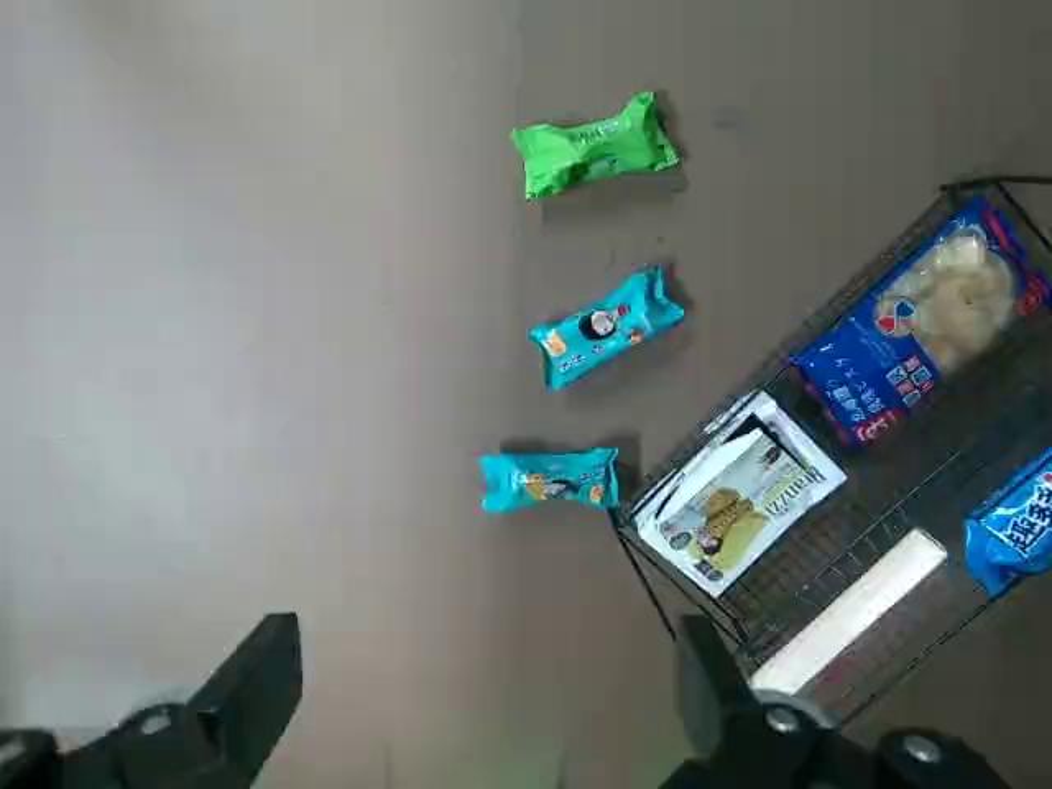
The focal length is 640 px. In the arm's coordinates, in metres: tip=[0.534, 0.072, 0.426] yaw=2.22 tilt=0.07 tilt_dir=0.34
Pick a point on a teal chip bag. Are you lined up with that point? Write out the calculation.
Teal chip bag: at (520, 480)
Where the gripper would land: (530, 371)
Offset right in the image ~ -0.009 m
Offset up in the image ~ -0.089 m
Image right, in the arm's axes = (cos(yaw), sin(yaw)) = (cos(2.22), sin(2.22)) = (-0.605, 0.797)
Image up, in the arm's axes = (-sin(yaw), cos(yaw)) = (-0.797, -0.605)
Move = offset right * image right + offset up * image up = -0.009 * (-0.605, 0.797) + (-0.089) * (-0.797, -0.605) = (0.076, 0.047) m
New position = tip + move = (0.534, 0.072) + (0.076, 0.047) = (0.610, 0.119) m
Length of the move = sqrt(0.076**2 + 0.047**2) = 0.089 m
Lined up (within 0.02 m)? 0.089 >= 0.02, so no
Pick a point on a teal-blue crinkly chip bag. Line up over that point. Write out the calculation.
Teal-blue crinkly chip bag: at (576, 344)
Where the gripper would land: (530, 371)
Offset right in the image ~ 0.039 m
Offset up in the image ~ 0.028 m
Image right, in the arm's axes = (cos(yaw), sin(yaw)) = (cos(2.22), sin(2.22)) = (-0.605, 0.797)
Image up, in the arm's axes = (-sin(yaw), cos(yaw)) = (-0.797, -0.605)
Move = offset right * image right + offset up * image up = 0.039 * (-0.605, 0.797) + 0.028 * (-0.797, -0.605) = (-0.046, 0.014) m
New position = tip + move = (0.534, 0.072) + (-0.046, 0.014) = (0.488, 0.086) m
Length of the move = sqrt((-0.046)**2 + 0.014**2) = 0.048 m
Lined up already (within 0.02 m)? 0.048 >= 0.02, so no
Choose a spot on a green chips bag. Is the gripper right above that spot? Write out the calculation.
Green chips bag: at (622, 143)
Where the gripper would land: (530, 371)
Offset right in the image ~ 0.074 m
Offset up in the image ~ 0.186 m
Image right, in the arm's axes = (cos(yaw), sin(yaw)) = (cos(2.22), sin(2.22)) = (-0.605, 0.797)
Image up, in the arm's axes = (-sin(yaw), cos(yaw)) = (-0.797, -0.605)
Move = offset right * image right + offset up * image up = 0.074 * (-0.605, 0.797) + 0.186 * (-0.797, -0.605) = (-0.193, -0.054) m
New position = tip + move = (0.534, 0.072) + (-0.193, -0.054) = (0.341, 0.018) m
Length of the move = sqrt((-0.193)**2 + (-0.054)**2) = 0.200 m
Lined up (within 0.02 m)? 0.200 >= 0.02, so no
